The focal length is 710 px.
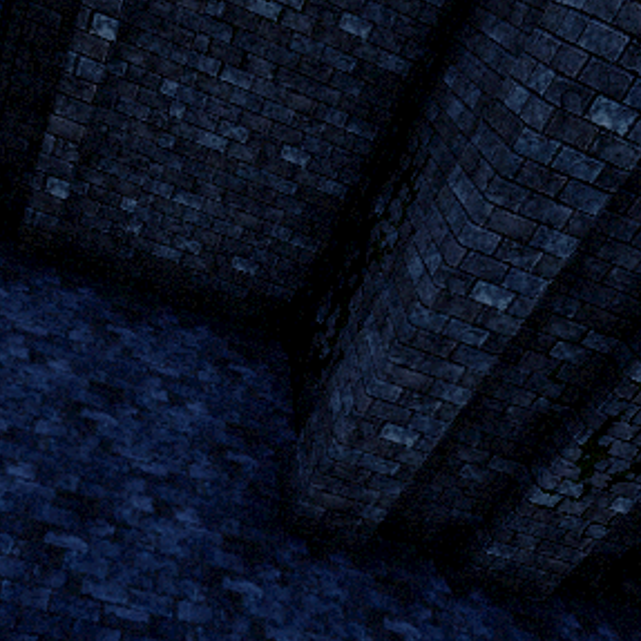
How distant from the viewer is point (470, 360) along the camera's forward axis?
19.3 ft

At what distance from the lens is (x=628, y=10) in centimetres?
451

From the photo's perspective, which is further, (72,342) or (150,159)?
(150,159)

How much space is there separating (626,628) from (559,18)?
20.3 feet

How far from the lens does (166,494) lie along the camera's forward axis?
6.45 m

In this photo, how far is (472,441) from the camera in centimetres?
675

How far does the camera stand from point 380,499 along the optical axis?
21.8 ft

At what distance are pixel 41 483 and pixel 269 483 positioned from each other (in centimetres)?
225

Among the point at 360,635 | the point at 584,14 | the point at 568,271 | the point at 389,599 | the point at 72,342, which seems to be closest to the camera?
the point at 584,14

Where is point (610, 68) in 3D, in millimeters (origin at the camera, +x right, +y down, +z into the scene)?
(1822, -1623, 4696)

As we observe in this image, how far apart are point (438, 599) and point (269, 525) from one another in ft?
5.74

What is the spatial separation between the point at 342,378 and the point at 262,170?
2963 mm

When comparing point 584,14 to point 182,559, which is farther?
point 182,559

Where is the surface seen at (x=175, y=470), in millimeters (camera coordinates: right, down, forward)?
(-1408, 1404, 6740)

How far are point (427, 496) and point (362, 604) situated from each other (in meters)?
1.19

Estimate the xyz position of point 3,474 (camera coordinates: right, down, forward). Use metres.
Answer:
(-2.67, 1.28, 5.79)

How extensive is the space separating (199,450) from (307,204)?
10.6ft

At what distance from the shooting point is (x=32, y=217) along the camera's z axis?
8.19 m

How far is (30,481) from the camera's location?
587 centimetres

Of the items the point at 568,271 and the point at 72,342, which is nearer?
the point at 568,271

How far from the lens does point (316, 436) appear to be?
6.73 meters

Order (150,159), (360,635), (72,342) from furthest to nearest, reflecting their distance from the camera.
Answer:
(150,159)
(72,342)
(360,635)

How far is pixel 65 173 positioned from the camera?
7933 millimetres
